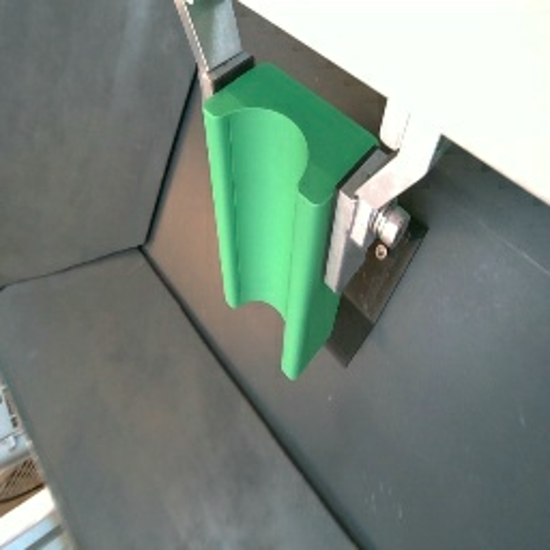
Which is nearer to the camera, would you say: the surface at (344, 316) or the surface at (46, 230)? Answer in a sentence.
Weighing the surface at (344, 316) against the surface at (46, 230) for camera distance, the nearer is the surface at (344, 316).
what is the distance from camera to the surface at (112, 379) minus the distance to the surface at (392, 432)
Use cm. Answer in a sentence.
The depth of the surface at (112, 379) exceeds that of the surface at (392, 432) by 9.9 centimetres.
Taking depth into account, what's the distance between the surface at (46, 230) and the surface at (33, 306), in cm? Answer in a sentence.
In the real scene, the surface at (46, 230) and the surface at (33, 306) are separated by 7.9 centimetres, point to point.
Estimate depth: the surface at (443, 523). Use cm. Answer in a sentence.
As far as I can tell, the surface at (443, 523) is 28.8 centimetres from the camera.
